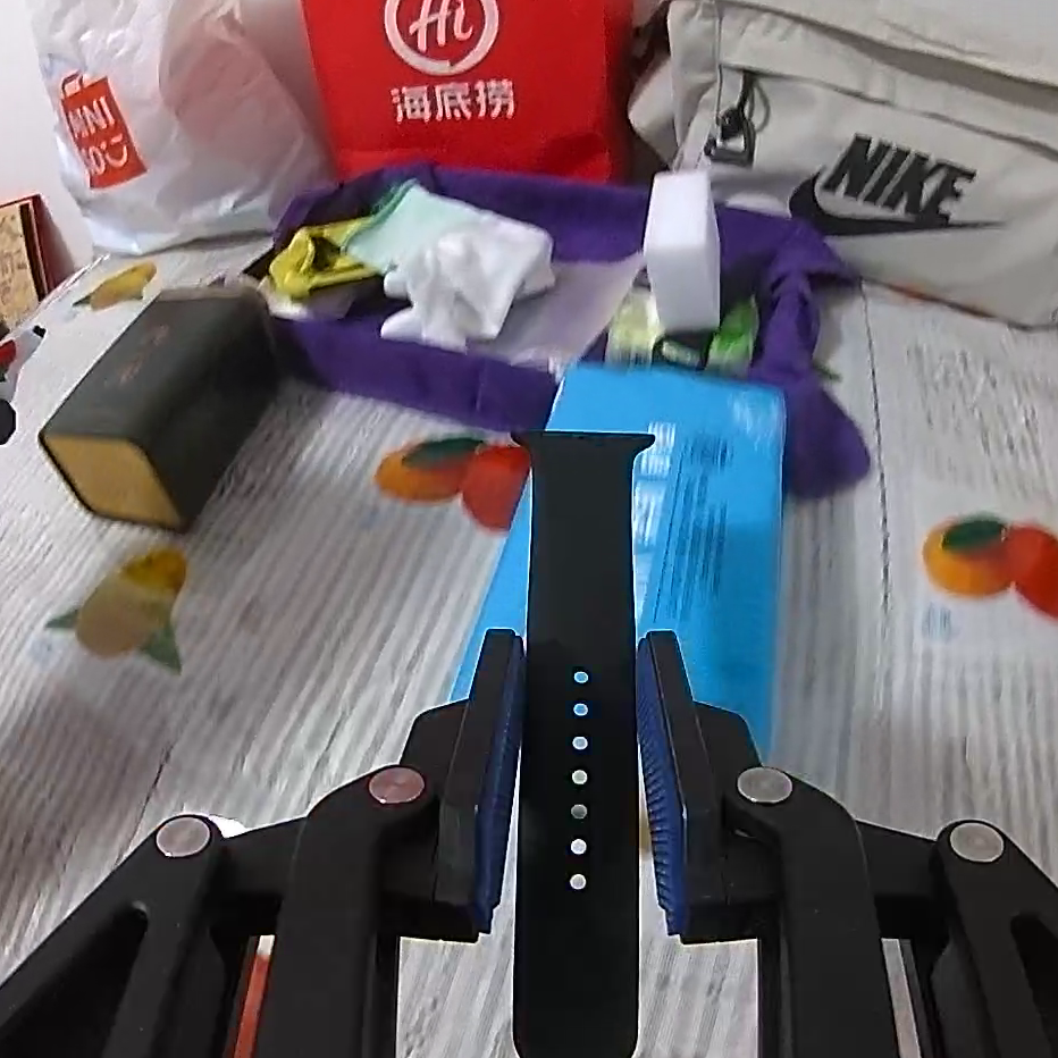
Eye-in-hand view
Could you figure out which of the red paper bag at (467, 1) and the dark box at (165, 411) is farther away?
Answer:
the red paper bag
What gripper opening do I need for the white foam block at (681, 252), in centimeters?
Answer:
3.4 cm
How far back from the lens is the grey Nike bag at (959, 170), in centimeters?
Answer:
34.9 cm
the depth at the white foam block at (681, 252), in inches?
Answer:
12.0 in
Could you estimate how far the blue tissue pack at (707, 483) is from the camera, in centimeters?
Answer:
22.4 cm
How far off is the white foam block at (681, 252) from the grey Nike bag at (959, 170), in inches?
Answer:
8.1 in
